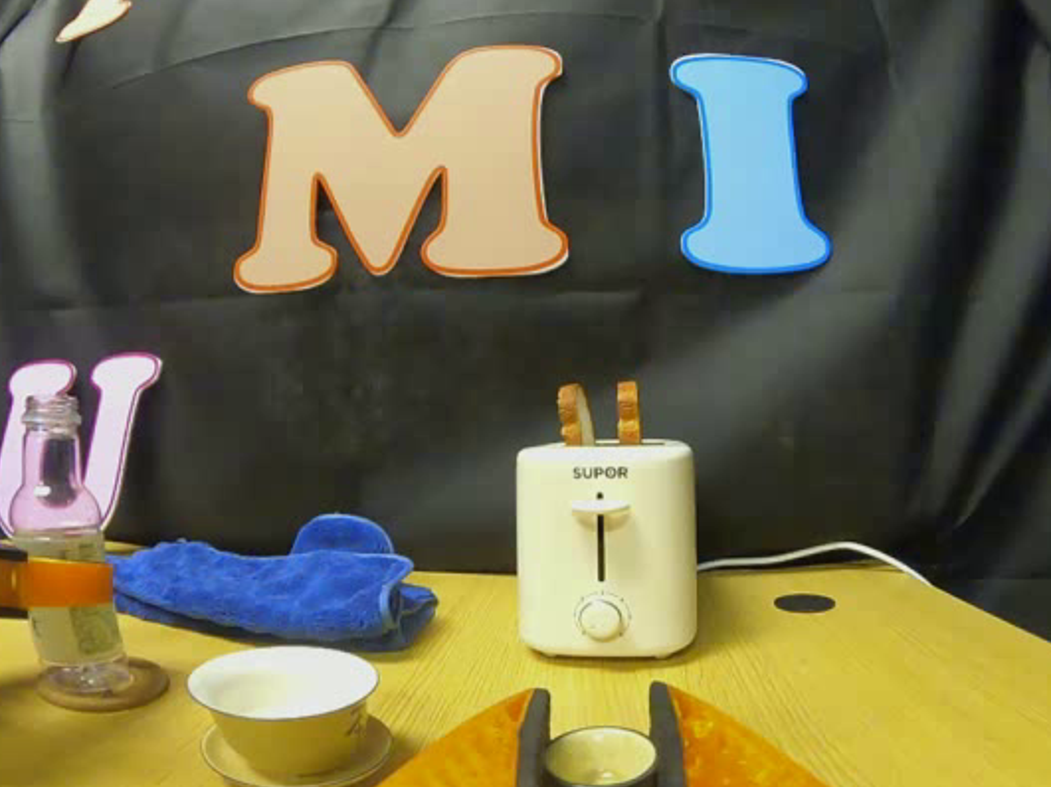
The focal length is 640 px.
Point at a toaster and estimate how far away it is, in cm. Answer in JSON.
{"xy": [608, 550], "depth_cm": 41.6}
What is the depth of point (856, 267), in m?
0.633
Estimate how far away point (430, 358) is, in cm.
67.3
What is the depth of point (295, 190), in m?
0.640
